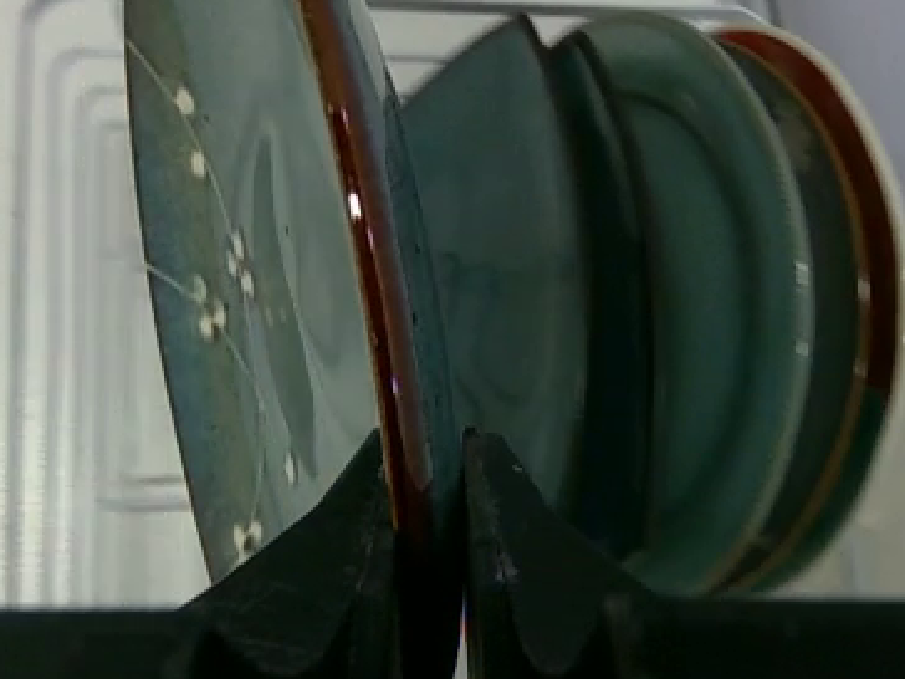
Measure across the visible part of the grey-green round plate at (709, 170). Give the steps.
Actual span ≈ 16.8 cm
Opposite edges: (686, 25), (731, 565)
Span in the image = √((731 - 686)² + (565 - 25)²) = 542 px
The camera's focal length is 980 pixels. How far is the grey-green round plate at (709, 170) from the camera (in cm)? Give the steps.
Distance = focal length · actual span / span in the image = 980 · 16.8 / 542 = 30.4 cm
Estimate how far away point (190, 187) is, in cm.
23.5
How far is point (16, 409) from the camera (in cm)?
43.1
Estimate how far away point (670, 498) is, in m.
0.30
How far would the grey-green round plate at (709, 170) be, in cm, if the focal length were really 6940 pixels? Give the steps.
Distance = focal length · actual span / span in the image = 6940 · 16.8 / 542 = 215.1 cm
